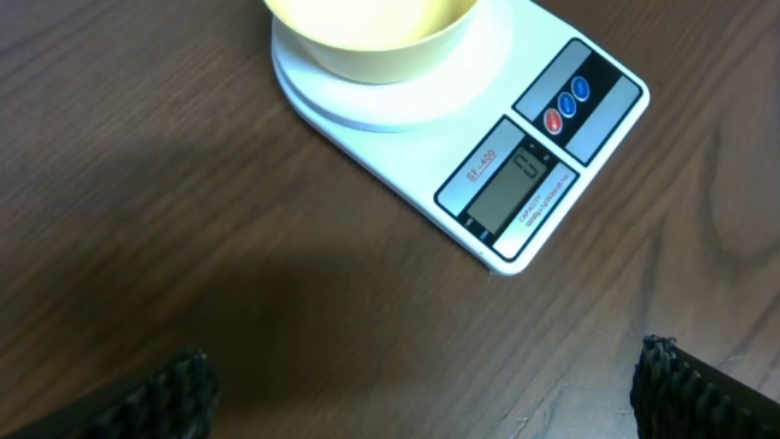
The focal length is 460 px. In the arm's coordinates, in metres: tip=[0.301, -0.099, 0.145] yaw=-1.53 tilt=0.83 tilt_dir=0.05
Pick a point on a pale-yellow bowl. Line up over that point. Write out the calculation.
Pale-yellow bowl: at (375, 9)
Where the gripper would land: (427, 383)
Offset right in the picture ≈ -0.031 m
Offset up in the picture ≈ 0.198 m
Picture right, in the arm's axes = (cos(yaw), sin(yaw)) = (cos(-1.53), sin(-1.53)) = (0.041, -0.999)
Picture up, in the arm's axes = (-sin(yaw), cos(yaw)) = (0.999, 0.041)
Move = offset right × picture right + offset up × picture up = -0.031 × (0.041, -0.999) + 0.198 × (0.999, 0.041) = (0.197, 0.039) m
Goal = tip + move = (0.301, -0.099) + (0.197, 0.039) = (0.498, -0.060) m
Length of the move = √(0.197² + 0.039²) = 0.201 m
Lined up before moving (within 0.02 m)? 0.201 ≥ 0.02, so no
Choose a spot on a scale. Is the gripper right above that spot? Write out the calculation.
Scale: at (489, 138)
Where the gripper would land: (427, 383)
Offset right in the picture ≈ 0.033 m
Offset up in the picture ≈ 0.129 m
Picture right, in the arm's axes = (cos(yaw), sin(yaw)) = (cos(-1.53), sin(-1.53)) = (0.041, -0.999)
Picture up, in the arm's axes = (-sin(yaw), cos(yaw)) = (0.999, 0.041)
Move = offset right × picture right + offset up × picture up = 0.033 × (0.041, -0.999) + 0.129 × (0.999, 0.041) = (0.130, -0.028) m
Goal = tip + move = (0.301, -0.099) + (0.130, -0.028) = (0.431, -0.127) m
Length of the move = √(0.130² + (-0.028)²) = 0.133 m
Lined up (within 0.02 m)? 0.133 ≥ 0.02, so no
